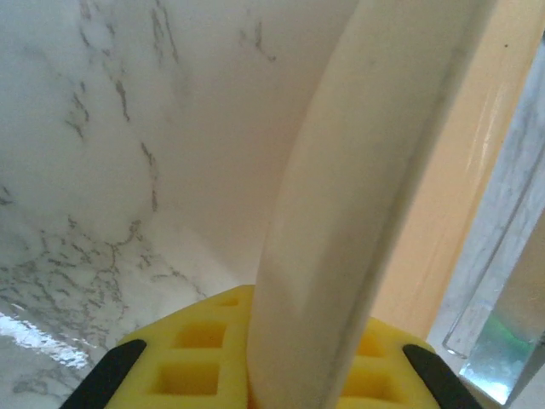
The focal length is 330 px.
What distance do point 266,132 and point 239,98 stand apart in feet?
0.05

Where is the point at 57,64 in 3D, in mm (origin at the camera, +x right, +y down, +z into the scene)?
(-45, -29, 69)

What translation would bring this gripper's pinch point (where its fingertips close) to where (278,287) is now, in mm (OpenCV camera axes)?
(0, -15, -36)

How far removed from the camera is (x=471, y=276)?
31.3 centimetres

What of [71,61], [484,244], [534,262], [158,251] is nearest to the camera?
[71,61]

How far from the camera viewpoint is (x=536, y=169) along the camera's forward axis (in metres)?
0.33

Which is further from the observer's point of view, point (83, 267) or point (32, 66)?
point (83, 267)

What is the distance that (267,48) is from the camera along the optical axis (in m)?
0.10

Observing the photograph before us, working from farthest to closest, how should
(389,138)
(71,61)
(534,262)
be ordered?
(534,262) > (71,61) > (389,138)

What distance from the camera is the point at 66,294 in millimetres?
88

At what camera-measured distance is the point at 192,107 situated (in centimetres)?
9.1

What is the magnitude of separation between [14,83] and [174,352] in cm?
6.2

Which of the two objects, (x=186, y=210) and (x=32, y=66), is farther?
(x=186, y=210)

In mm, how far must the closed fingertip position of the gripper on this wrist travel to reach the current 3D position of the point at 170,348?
39

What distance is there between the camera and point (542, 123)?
0.945 feet

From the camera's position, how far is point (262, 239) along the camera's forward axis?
125 mm

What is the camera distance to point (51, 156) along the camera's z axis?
7.5 cm

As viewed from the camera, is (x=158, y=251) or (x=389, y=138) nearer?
(x=389, y=138)

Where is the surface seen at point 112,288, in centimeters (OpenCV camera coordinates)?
(-4.6, 2.5, 9.5)

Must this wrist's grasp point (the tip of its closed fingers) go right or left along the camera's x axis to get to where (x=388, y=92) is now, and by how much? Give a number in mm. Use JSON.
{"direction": "right", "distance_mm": 17}

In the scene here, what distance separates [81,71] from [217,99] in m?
0.03

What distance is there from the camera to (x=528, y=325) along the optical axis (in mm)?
219

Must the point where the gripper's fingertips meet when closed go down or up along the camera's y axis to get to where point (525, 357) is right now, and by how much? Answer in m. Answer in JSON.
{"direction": "down", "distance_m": 0.073}

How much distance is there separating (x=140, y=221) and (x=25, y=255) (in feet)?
0.09

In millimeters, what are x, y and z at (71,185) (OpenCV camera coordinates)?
(-48, -4, 79)

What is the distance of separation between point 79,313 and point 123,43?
7.1 cm

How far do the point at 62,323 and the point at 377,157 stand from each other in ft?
0.30
